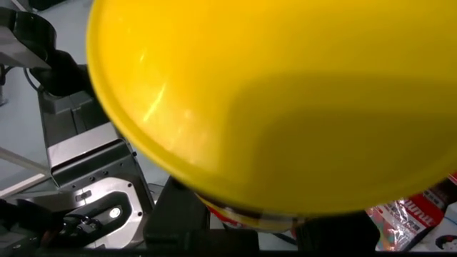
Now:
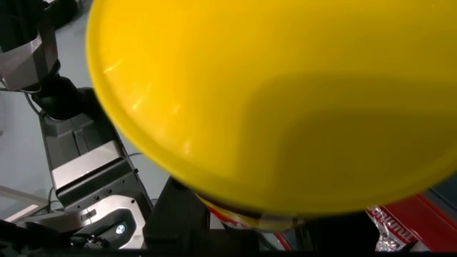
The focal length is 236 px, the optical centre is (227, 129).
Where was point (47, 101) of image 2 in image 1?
[45, 75]
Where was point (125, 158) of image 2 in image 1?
[124, 140]
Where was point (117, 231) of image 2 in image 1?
[112, 214]
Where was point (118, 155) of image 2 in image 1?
[117, 137]
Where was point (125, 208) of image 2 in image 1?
[121, 192]
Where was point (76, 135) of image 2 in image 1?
[74, 113]
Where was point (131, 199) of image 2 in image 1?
[127, 183]
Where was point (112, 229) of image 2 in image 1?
[107, 212]
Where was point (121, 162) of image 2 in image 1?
[119, 144]
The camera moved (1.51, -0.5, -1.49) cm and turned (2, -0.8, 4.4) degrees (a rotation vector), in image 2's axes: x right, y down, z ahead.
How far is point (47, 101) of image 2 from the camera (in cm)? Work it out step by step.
In image 1: (45, 75)
Lens distortion: small
Corrected for the turn = (45, 75) rotated by (-2, 0.8, -4.4) degrees = (48, 98)
Shift in y = 98 - 101 = -3 px, too small to triangulate
Depth ~ 46.3 cm
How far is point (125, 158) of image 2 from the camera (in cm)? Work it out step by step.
In image 1: (124, 140)
Lens distortion: small
Corrected for the turn = (124, 140) rotated by (-2, 0.8, -4.4) degrees = (129, 156)
Shift in x = 129 - 125 = 4 px, too small to triangulate
Depth ~ 47.9 cm
